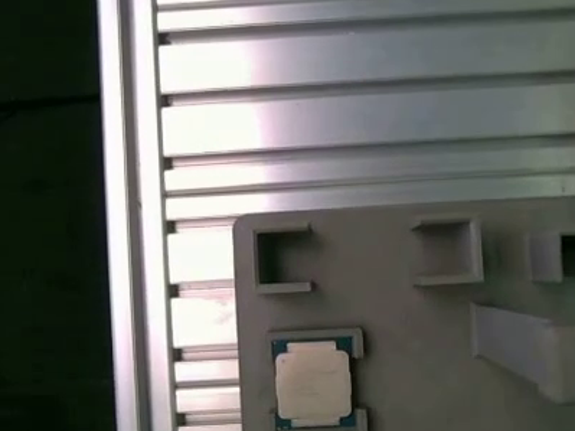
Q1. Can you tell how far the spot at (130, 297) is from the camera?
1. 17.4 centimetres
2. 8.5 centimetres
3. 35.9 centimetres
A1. 3

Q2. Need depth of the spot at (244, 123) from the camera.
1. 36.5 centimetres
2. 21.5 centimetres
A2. 1

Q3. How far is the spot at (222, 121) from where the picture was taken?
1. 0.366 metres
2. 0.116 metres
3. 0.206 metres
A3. 1

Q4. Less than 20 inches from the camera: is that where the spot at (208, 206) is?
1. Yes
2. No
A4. 1

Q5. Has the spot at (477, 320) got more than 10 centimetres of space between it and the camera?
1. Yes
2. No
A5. 1

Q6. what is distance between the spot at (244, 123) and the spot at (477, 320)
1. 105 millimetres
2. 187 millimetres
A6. 2

